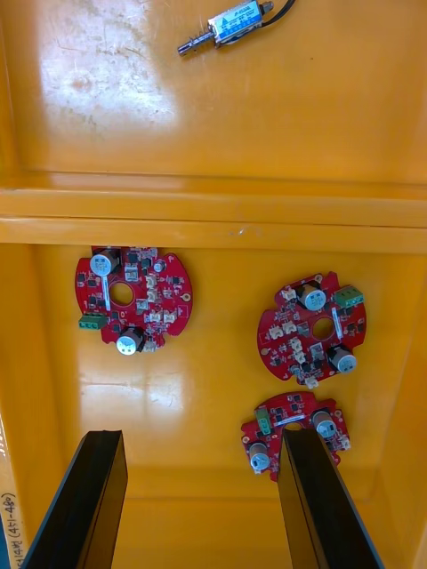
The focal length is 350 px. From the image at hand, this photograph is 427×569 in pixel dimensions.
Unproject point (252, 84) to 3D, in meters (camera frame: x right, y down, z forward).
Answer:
(0.031, -0.125, 0.225)

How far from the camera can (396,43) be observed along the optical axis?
0.717 feet

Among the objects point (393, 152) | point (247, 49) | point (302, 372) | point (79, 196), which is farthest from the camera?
point (302, 372)

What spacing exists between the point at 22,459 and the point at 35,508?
0.187 ft

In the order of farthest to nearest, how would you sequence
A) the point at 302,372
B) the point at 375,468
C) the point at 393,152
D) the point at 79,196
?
the point at 375,468 > the point at 302,372 > the point at 393,152 > the point at 79,196

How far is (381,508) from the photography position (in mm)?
323

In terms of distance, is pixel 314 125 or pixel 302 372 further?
pixel 302 372

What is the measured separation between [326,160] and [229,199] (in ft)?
0.324

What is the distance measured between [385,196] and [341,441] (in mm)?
218

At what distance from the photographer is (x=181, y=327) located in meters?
0.263

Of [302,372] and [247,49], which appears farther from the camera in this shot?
[302,372]

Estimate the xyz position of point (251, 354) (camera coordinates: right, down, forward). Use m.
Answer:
(0.038, 0.064, 0.288)

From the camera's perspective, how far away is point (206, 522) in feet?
1.065

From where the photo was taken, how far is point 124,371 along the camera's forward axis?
0.965ft

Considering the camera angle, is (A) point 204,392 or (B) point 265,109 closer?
(B) point 265,109

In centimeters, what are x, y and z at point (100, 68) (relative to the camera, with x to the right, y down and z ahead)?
(-6.7, -13.3, 22.1)

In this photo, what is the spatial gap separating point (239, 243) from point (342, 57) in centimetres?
14.3

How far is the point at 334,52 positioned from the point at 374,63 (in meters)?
0.027

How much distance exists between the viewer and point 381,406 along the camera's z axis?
308mm

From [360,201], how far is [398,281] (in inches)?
4.60

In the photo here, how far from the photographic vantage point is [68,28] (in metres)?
0.214

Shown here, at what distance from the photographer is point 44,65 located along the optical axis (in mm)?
220

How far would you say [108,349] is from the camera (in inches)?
11.32
